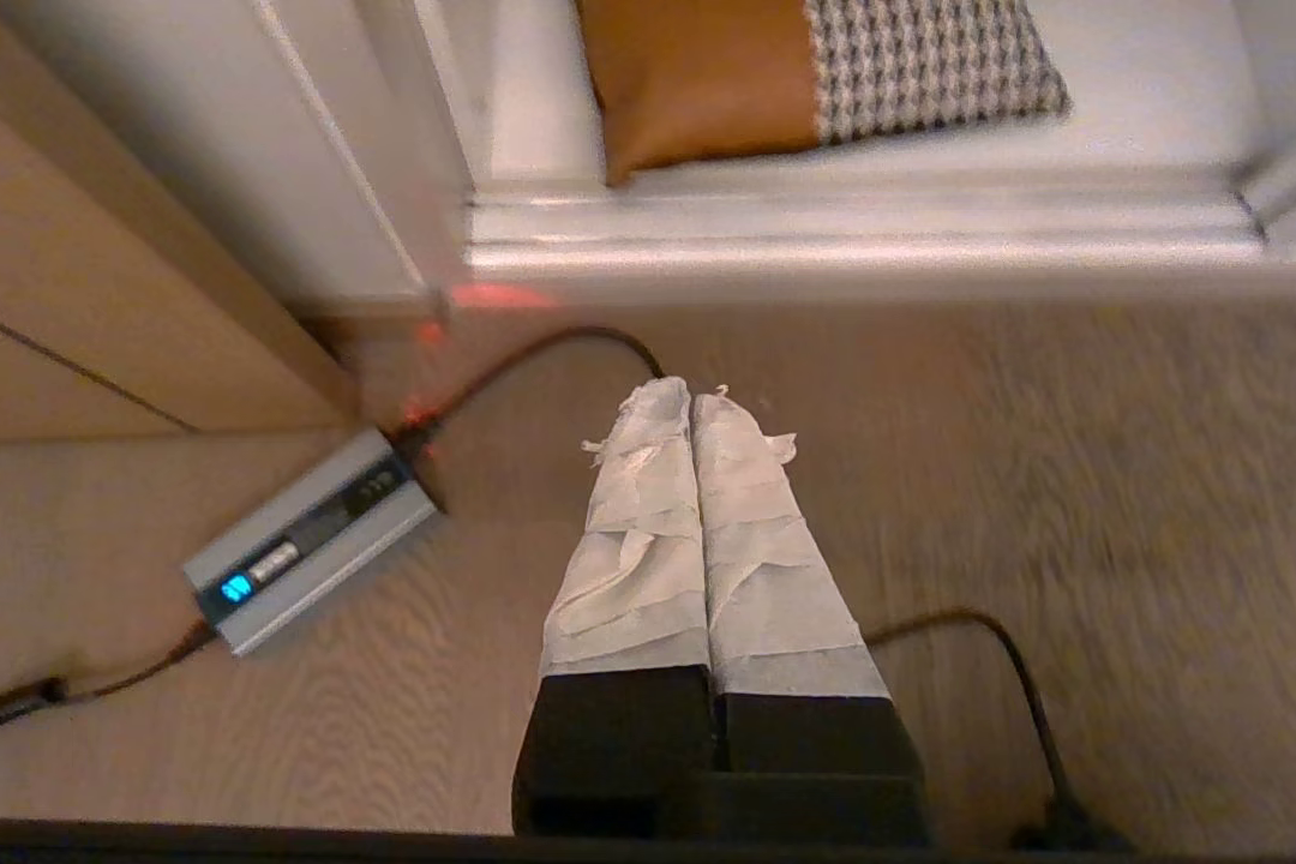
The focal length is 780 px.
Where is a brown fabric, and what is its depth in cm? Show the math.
Location: (699, 61)
Edges: (595, 93), (811, 57)
Apparent size = √((811 − 595)² + (93 − 57)²) = 219 px
True size ≈ 18.7 cm
Depth = focal length × true size / apparent size = 780 × 18.7 / 219 = 66.6 cm
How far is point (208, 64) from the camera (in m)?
0.450
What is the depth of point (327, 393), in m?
0.684
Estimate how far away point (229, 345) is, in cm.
55.4
